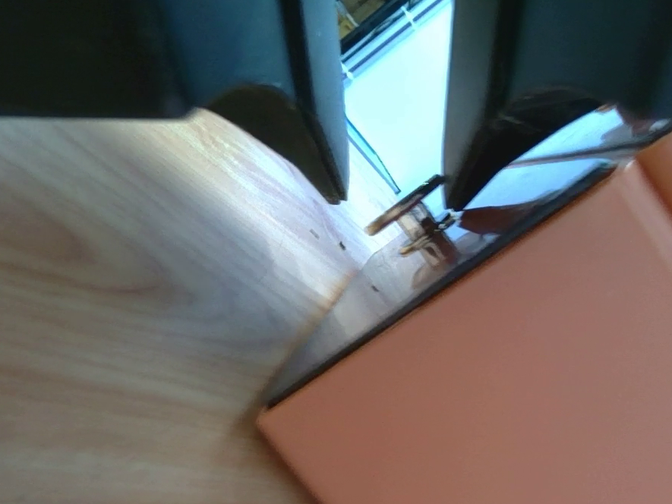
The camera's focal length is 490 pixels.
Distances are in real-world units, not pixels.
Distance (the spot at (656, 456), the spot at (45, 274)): 3.7 inches
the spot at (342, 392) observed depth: 3.1 inches
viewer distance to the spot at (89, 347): 2.8 inches
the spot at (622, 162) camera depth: 2.6 inches
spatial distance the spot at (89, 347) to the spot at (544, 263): 2.5 inches
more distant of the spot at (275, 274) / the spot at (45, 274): the spot at (275, 274)
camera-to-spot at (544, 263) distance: 2.7 inches
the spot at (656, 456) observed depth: 2.7 inches
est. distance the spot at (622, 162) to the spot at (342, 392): 2.1 inches
